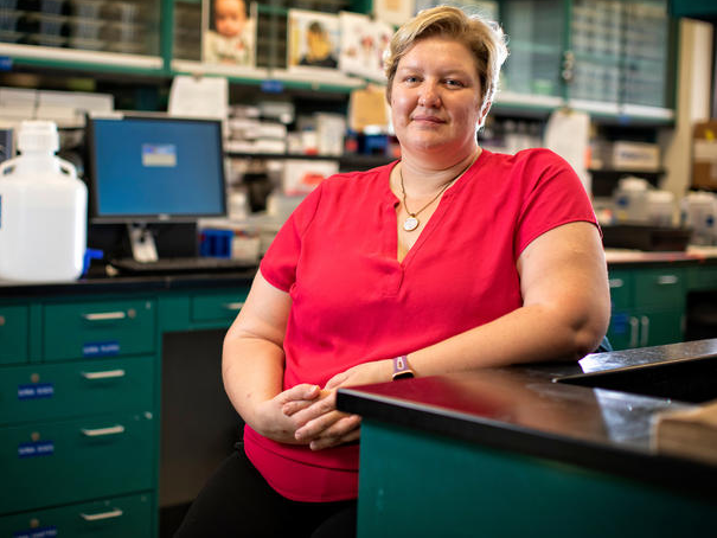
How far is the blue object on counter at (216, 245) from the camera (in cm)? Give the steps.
Endpoints: (199, 242), (232, 242)
Physical span: about 13.4 cm
Span in pixels = 232 - 199 = 33 px
Focal length: about 890 px
Depth = focal length * physical span / span in pixels = 890 * 13.4 / 33 = 361.4 cm
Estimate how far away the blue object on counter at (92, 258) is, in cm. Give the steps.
Endpoints: (87, 248), (87, 274)
Physical span: about 9.2 cm
Span in pixels = 274 - 248 = 26 px
Depth = focal length * physical span / span in pixels = 890 * 9.2 / 26 = 314.9 cm
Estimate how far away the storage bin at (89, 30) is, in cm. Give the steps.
Endpoints: (72, 30), (101, 30)
Physical span: about 12.3 cm
Span in pixels = 101 - 72 = 29 px
Depth = focal length * physical span / span in pixels = 890 * 12.3 / 29 = 377.5 cm
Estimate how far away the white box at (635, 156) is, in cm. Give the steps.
Endpoints: (610, 155), (660, 158)
Physical span: about 32.9 cm
Span in pixels = sqrt((660 - 610)^2 + (158 - 155)^2) = 50 px
Depth = focal length * physical span / span in pixels = 890 * 32.9 / 50 = 585.6 cm
